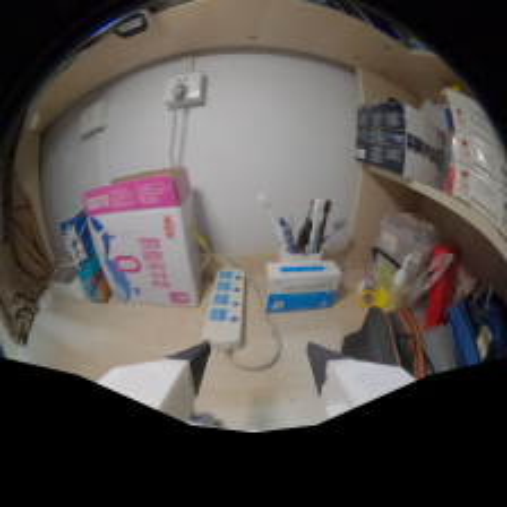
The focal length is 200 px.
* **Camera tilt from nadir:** 59 degrees
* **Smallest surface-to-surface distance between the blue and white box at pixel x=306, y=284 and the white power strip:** 4.9 cm
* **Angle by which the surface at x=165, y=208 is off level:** 88 degrees
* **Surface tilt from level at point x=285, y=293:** 89 degrees
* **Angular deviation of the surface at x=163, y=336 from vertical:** 90 degrees
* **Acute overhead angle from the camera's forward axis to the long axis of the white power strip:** 1 degree
